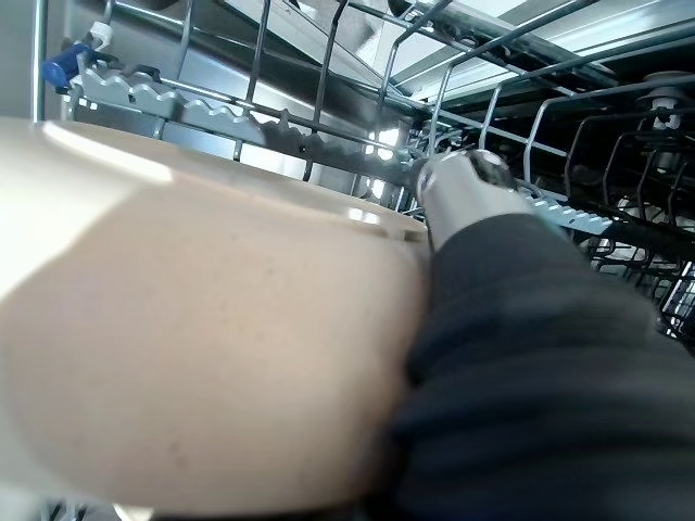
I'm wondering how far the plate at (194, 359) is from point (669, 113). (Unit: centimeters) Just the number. 28.1
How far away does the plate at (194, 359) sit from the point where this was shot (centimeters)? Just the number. 5.5
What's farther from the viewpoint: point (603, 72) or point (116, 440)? point (603, 72)
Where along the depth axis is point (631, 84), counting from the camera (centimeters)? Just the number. 20.4
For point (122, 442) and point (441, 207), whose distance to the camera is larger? point (441, 207)
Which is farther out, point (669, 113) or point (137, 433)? point (669, 113)
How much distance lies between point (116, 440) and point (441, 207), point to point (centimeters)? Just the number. 8.0
